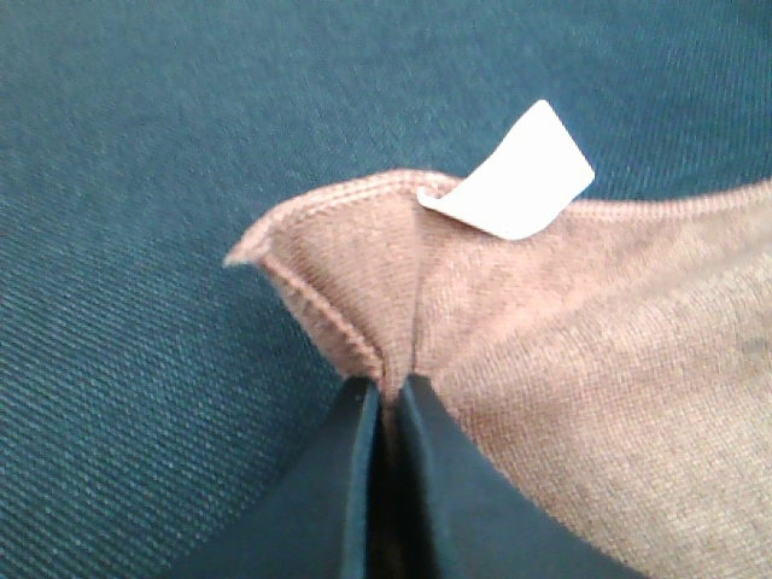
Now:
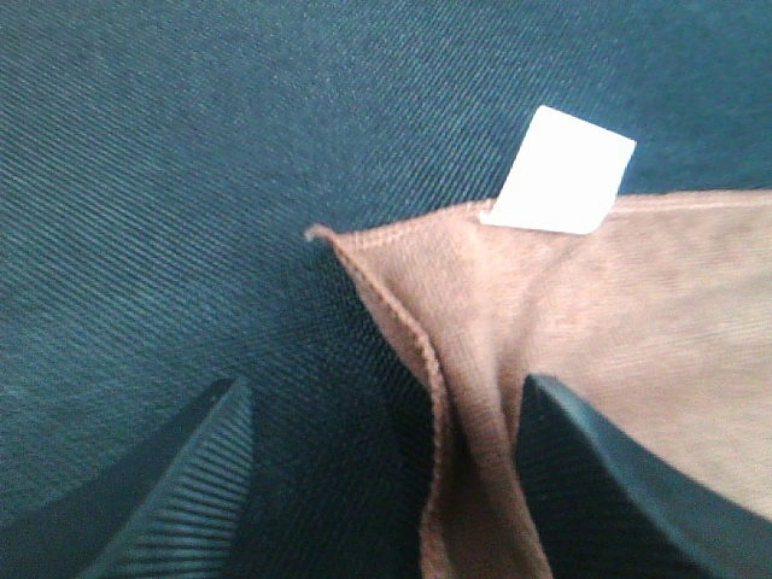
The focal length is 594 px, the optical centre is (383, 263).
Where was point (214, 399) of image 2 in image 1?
on the gripper
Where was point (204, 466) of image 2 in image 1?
on the gripper
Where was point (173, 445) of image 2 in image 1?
on the gripper
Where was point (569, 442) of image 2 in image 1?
on the gripper
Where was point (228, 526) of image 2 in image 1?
on the gripper
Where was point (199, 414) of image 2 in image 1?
on the gripper
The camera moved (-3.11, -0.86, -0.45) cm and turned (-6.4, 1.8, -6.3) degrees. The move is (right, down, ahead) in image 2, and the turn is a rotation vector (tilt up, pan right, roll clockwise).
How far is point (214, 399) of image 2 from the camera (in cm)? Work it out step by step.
Match in image 1: it moves with the camera, so can't triangulate
Depth ≈ 10.4 cm
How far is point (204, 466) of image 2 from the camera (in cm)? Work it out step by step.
Match in image 1: it moves with the camera, so can't triangulate
Depth ≈ 9.2 cm
